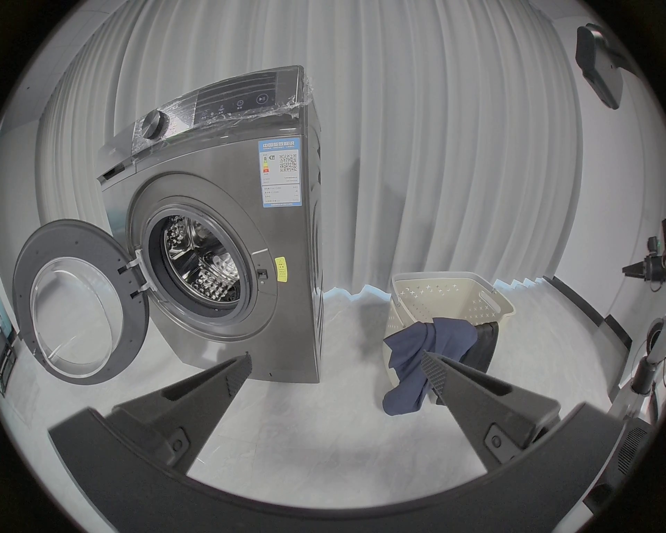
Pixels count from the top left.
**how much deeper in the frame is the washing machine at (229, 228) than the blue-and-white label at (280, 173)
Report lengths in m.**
0.055

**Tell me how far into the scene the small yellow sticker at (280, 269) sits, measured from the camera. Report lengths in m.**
0.343

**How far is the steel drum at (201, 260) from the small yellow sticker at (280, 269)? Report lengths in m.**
0.567

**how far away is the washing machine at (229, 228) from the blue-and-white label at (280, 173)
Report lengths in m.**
0.150

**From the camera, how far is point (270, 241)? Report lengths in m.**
0.318

